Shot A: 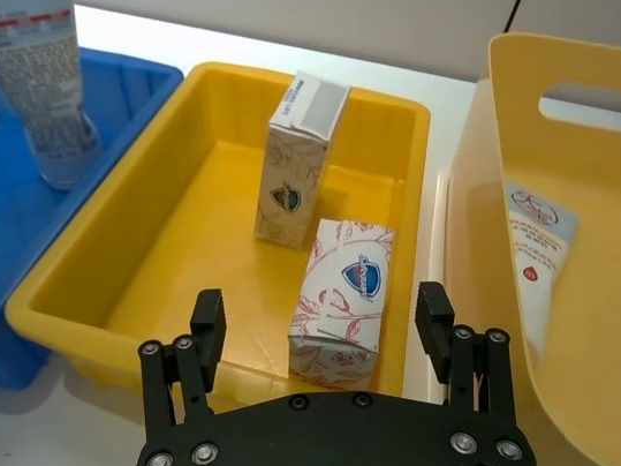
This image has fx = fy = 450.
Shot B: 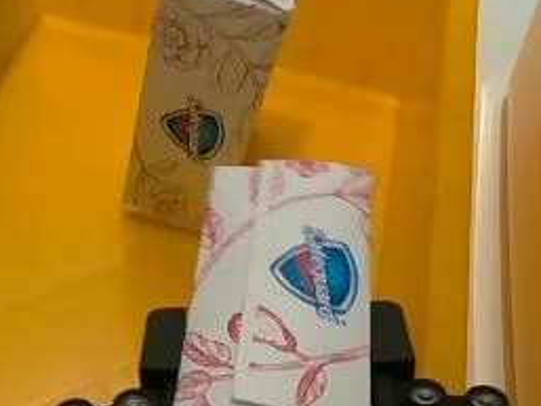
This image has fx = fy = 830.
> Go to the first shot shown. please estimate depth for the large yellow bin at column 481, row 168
approx. 0.250 metres
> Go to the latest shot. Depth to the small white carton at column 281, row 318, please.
approx. 0.151 metres
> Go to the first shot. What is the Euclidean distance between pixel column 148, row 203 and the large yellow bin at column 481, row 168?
approx. 0.202 metres
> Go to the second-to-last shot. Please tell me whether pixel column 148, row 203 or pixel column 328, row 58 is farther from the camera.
pixel column 328, row 58
